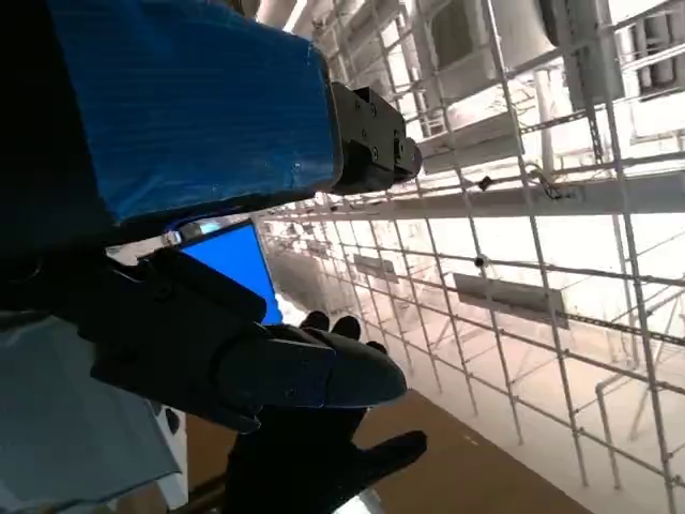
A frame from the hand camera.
[request] Which is closer: the spot at pixel 212,259, the spot at pixel 154,433?
[reply] spot at pixel 154,433
[request] The spot at pixel 28,468 is less than 150cm from camera, true? Yes or no?
[reply] yes
[request] Could you estimate how far the spot at pixel 124,437 is from the camera? Use centimetres. Leave out the unit.
[reply] 102
